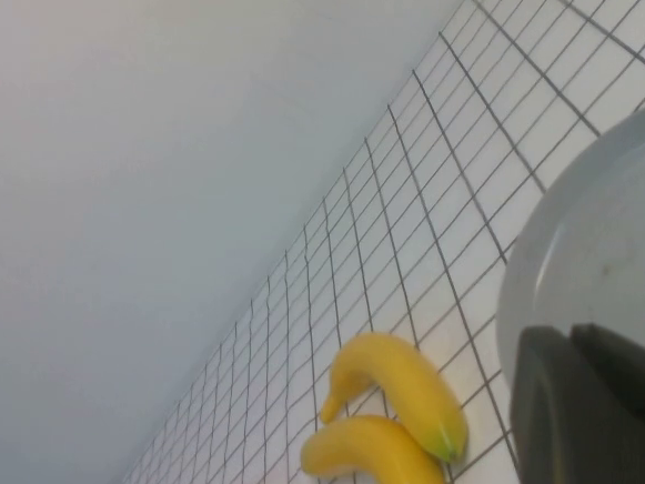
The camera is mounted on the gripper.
Operator: Which sits in front relative to the camera, point (47, 294) or the grey plate near (592, 251)?
Robot: the grey plate near (592, 251)
Operator: Could you work out the distance between point (47, 294) and the grey plate near (592, 251) (metres)?
Robot: 0.706m
Operator: I'm wondering how far point (58, 372) is from point (528, 113). (in metres)
Robot: 0.735m
Operator: Of the two, point (298, 110) and point (528, 113), which one is farther back?
Robot: point (298, 110)
Operator: quick q: point (24, 1) farther from cam than point (58, 372)?
Robot: no
Operator: i need the depth for point (624, 51)
(in metres)
Robot: 0.438m
Operator: What's the depth of point (585, 349) in this frame (metres)?
Robot: 0.102m
